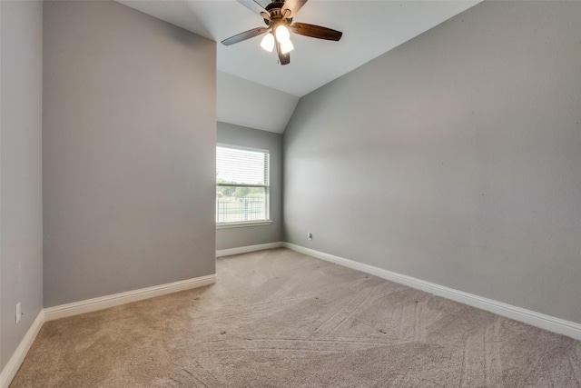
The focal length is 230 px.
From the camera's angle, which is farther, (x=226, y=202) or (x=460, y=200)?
(x=226, y=202)

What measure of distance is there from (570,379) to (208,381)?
2111 millimetres

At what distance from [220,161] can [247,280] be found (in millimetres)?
2087

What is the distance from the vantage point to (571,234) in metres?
1.77

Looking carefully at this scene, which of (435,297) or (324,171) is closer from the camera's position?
(435,297)

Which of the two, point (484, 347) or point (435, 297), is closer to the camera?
point (484, 347)

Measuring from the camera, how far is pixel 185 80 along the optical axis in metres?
2.59

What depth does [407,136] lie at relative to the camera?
2.75 metres

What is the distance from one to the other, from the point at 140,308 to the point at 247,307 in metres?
0.99

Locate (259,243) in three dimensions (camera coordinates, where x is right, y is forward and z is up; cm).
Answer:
(-60, 443, -93)

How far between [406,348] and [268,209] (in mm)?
3302

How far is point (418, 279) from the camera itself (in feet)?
8.65

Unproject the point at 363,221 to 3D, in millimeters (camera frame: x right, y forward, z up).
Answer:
(1015, 3227, -378)

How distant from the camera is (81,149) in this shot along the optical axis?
81.4 inches

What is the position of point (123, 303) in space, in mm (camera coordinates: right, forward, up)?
(-1607, 2240, -1060)

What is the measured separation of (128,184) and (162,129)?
2.16 ft

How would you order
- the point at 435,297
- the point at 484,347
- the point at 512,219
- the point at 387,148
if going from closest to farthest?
the point at 484,347 → the point at 512,219 → the point at 435,297 → the point at 387,148

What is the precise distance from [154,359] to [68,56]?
2540 mm

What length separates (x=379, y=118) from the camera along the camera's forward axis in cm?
303

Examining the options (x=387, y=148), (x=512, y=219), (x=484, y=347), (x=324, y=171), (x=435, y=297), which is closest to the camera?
(x=484, y=347)

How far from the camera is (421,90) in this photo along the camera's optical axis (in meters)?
2.62

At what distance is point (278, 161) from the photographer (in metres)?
4.68

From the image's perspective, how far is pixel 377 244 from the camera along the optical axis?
120 inches
